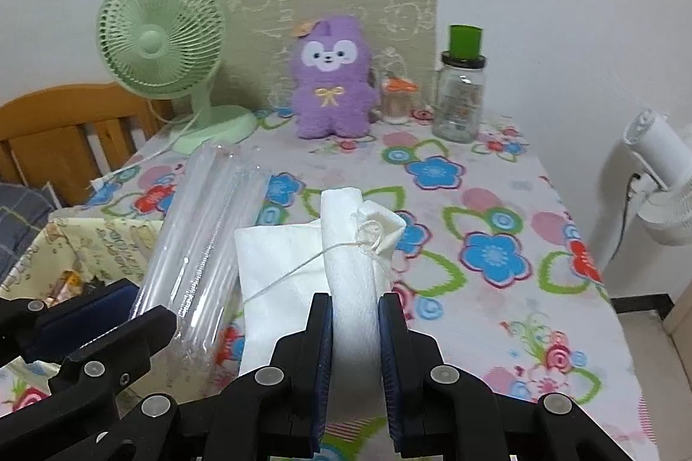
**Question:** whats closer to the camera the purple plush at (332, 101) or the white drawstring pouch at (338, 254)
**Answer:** The white drawstring pouch is nearer.

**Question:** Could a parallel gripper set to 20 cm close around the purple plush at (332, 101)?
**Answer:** yes

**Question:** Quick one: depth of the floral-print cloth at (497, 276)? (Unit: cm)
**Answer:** Roughly 35.3 cm.

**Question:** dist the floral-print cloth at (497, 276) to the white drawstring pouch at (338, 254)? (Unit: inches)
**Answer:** They're about 10.8 in apart.

